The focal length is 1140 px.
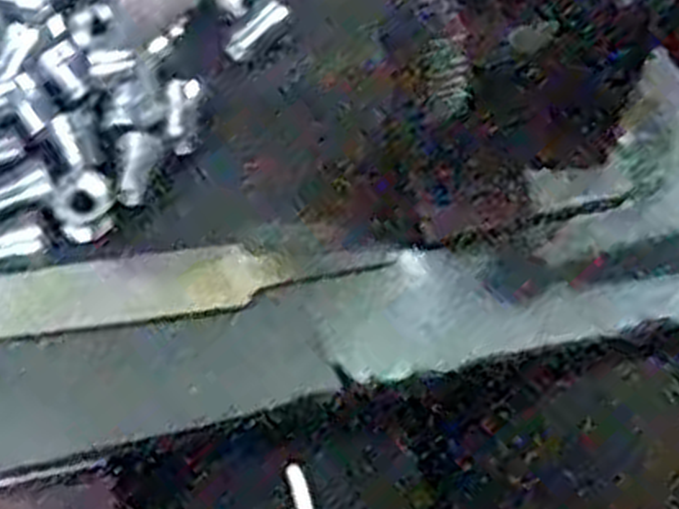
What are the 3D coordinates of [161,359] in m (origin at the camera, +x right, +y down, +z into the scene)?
(-0.064, 0.038, 0.410)

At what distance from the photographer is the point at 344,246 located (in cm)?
42.3

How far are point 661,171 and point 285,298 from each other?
0.15 meters

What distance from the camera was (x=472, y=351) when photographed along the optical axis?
1.424ft

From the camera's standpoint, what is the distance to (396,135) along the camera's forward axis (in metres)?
0.43

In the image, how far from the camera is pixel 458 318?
0.43 meters

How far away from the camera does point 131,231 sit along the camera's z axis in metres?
0.41

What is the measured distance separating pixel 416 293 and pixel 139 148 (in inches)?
4.57

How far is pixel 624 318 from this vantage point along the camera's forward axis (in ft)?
1.45

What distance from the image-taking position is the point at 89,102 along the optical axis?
42.3 cm

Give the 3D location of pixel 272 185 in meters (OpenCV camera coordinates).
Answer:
(-0.025, -0.026, 0.423)

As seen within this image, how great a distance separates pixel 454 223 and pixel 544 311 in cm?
4.7

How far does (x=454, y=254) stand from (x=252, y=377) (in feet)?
0.29

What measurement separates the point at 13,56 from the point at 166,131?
66 mm

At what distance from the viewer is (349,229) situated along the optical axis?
1.388ft

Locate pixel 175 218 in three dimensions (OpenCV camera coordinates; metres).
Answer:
(-0.060, -0.013, 0.417)

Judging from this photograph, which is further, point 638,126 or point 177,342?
point 638,126

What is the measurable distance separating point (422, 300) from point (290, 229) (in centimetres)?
5.6

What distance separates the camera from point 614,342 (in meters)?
0.44
